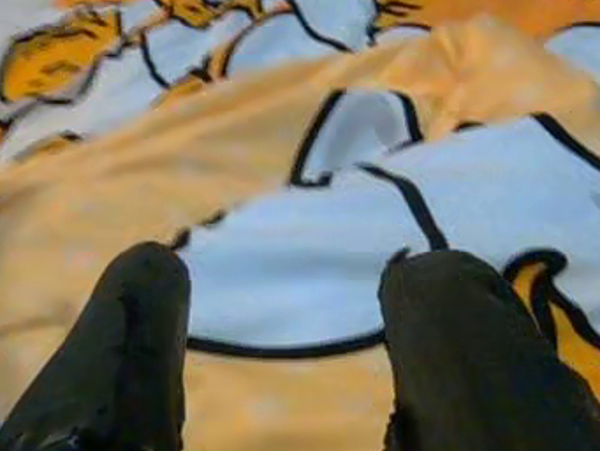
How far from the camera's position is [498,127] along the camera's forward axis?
29.2 cm

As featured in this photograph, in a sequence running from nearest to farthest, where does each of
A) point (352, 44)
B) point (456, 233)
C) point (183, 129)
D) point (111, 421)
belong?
point (111, 421)
point (456, 233)
point (183, 129)
point (352, 44)

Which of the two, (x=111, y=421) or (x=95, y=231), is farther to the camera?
(x=95, y=231)

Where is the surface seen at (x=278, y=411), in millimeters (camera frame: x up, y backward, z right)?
(-56, -215, -7)

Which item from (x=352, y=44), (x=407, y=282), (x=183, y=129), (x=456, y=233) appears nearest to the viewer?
(x=407, y=282)

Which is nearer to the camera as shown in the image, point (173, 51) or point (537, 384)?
point (537, 384)

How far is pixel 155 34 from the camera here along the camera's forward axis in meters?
0.566

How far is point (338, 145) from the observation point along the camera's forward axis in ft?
1.117

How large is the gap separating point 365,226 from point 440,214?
1.07 inches

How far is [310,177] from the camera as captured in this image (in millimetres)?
330

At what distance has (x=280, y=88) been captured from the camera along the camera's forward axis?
1.234 feet

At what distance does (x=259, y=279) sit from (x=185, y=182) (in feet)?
0.298

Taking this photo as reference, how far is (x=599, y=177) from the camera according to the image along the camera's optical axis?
271mm

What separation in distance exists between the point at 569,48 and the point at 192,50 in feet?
0.855

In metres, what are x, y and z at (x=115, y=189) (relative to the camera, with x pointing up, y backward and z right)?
(0.016, -0.317, -0.084)

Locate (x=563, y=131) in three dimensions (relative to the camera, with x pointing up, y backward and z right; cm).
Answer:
(3.6, -28.6, 10.0)

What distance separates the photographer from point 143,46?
552 mm

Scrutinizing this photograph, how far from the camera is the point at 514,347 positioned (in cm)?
7.5

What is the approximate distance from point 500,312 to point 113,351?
0.042 metres

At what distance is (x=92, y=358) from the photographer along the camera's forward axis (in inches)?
2.81

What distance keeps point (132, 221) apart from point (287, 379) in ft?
0.373

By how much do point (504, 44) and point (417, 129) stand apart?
0.174 ft
